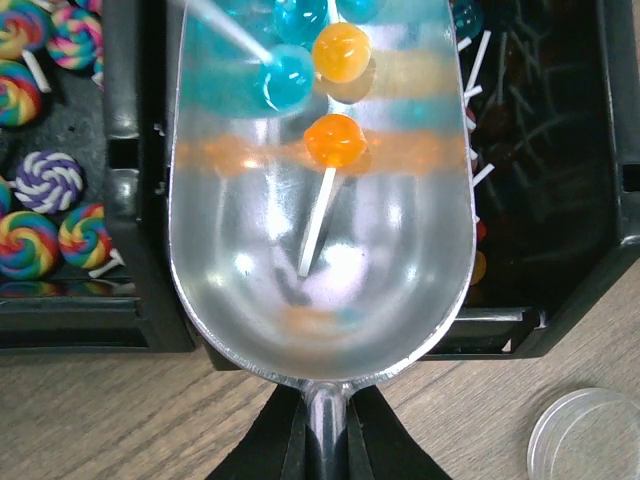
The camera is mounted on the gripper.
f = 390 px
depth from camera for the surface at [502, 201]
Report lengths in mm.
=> 150 mm
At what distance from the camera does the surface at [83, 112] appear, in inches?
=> 6.5 in
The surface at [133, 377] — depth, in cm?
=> 16.4 cm
